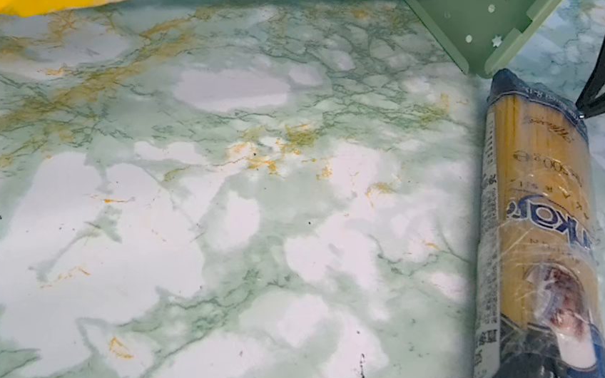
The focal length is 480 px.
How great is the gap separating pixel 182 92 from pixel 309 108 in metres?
0.089

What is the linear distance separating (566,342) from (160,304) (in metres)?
0.189

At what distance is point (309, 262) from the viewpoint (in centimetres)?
27.5

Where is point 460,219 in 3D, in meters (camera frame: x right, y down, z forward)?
(0.095, 0.015, 0.335)

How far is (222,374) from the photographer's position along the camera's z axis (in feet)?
0.738

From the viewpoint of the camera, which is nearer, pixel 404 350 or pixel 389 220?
pixel 404 350

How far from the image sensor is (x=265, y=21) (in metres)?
0.377

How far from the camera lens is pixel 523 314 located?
27.1cm

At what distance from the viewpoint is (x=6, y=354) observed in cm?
19.0

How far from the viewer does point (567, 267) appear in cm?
28.8

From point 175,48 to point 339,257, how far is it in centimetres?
17.3

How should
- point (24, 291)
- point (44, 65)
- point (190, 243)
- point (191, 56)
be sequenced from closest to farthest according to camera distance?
1. point (24, 291)
2. point (190, 243)
3. point (44, 65)
4. point (191, 56)

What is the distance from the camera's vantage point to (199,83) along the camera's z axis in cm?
31.5

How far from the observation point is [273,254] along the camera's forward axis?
0.879ft

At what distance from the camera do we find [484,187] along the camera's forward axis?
1.106ft

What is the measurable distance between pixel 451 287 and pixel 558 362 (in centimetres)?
6.1

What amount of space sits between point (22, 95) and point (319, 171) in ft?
0.616

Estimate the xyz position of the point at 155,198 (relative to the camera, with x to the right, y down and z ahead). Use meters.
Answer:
(-0.081, 0.004, 0.257)

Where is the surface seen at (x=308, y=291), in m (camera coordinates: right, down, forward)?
(0.001, 0.049, 0.265)

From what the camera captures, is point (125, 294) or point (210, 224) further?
point (210, 224)

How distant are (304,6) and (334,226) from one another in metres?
0.201

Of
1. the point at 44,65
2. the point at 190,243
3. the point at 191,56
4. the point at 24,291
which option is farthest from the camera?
the point at 191,56

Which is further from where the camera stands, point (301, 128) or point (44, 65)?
point (301, 128)
